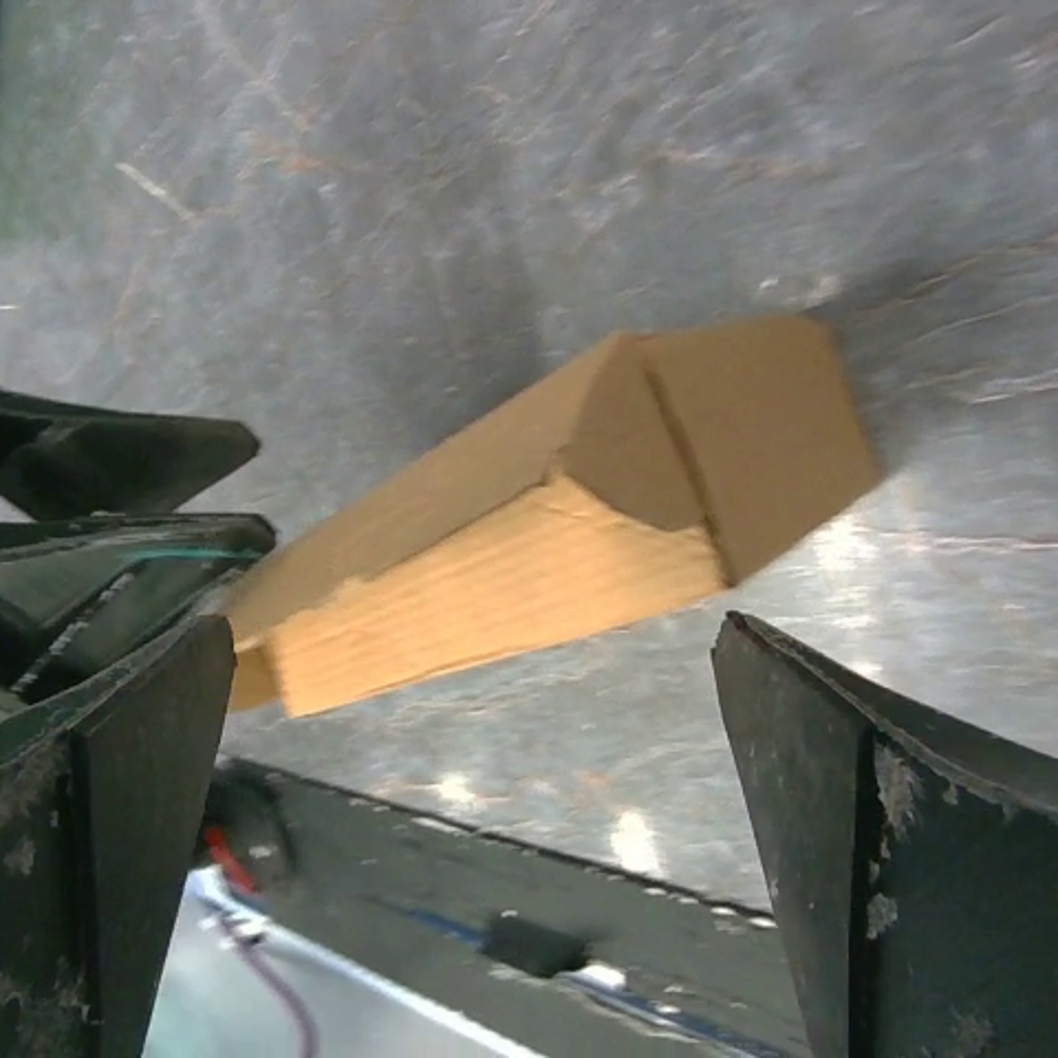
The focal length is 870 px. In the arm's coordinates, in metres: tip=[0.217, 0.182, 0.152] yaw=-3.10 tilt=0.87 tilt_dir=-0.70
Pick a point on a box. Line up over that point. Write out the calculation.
Box: at (631, 486)
Going straight down, the gripper lands at: (579, 578)
Offset right in the image ≈ 0.012 m
Offset up in the image ≈ 0.022 m
Image right, in the arm's axes = (cos(yaw), sin(yaw)) = (cos(-3.10), sin(-3.10)) = (-0.999, -0.042)
Image up, in the arm's axes = (-sin(yaw), cos(yaw)) = (0.042, -0.999)
Move = offset right × image right + offset up × image up = 0.012 × (-0.999, -0.042) + 0.022 × (0.042, -0.999) = (-0.011, -0.022) m
Target = tip + move = (0.217, 0.182) + (-0.011, -0.022) = (0.206, 0.160) m
Length of the move = √((-0.011)² + (-0.022)²) = 0.025 m
Lined up before moving (within 0.02 m)? 0.025 ≥ 0.02, so no
